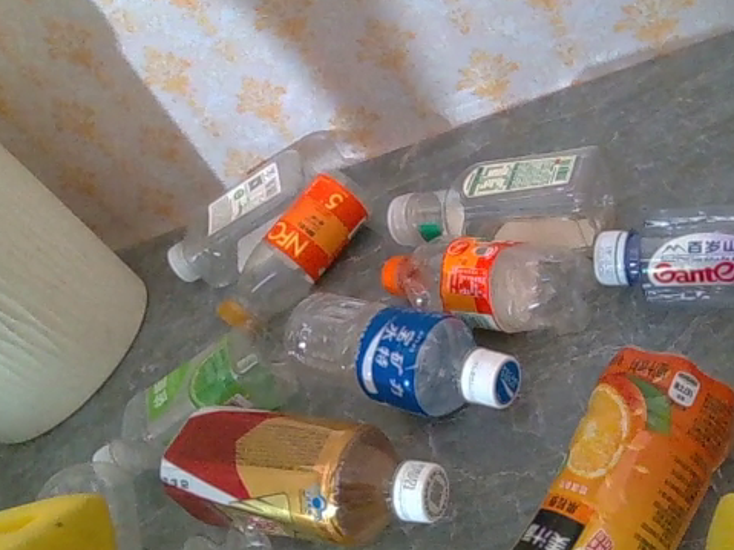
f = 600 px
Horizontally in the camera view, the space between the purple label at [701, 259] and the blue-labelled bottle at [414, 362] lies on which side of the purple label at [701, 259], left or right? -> left
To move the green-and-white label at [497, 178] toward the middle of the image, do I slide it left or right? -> left
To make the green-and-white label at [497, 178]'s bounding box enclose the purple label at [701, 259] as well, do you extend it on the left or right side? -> right
